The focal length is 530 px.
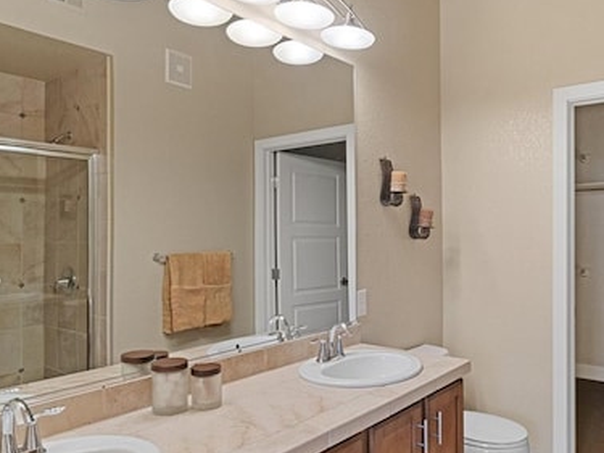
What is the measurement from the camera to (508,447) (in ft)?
7.40

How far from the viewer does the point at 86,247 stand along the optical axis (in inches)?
62.8

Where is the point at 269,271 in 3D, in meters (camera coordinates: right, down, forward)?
(-0.12, 0.18, 2.11)

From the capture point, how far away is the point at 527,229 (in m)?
2.74

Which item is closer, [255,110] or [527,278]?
[255,110]

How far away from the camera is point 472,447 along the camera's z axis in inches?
91.4

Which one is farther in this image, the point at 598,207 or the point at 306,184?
the point at 598,207

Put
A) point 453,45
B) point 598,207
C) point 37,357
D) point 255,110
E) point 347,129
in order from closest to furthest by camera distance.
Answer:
point 37,357 → point 255,110 → point 347,129 → point 453,45 → point 598,207

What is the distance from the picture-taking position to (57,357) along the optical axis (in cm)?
153

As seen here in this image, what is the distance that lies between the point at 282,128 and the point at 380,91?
0.73 m

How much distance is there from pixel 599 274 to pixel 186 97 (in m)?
4.12

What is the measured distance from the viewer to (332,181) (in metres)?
2.39

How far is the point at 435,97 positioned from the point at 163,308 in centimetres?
206

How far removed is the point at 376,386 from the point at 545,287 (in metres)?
1.40

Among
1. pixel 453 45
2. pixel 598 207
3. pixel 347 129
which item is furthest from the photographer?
pixel 598 207

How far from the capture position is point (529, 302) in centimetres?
273

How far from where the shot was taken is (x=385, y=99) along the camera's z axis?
8.75 feet

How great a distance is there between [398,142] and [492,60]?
2.52ft

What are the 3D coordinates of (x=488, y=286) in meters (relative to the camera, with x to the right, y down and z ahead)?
(1.07, 0.34, 2.89)

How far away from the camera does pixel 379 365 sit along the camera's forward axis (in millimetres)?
2165

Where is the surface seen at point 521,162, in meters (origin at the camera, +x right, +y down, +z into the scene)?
(1.20, -0.35, 2.77)

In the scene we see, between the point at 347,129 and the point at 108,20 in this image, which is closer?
the point at 108,20

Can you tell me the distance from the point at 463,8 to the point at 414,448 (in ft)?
8.10
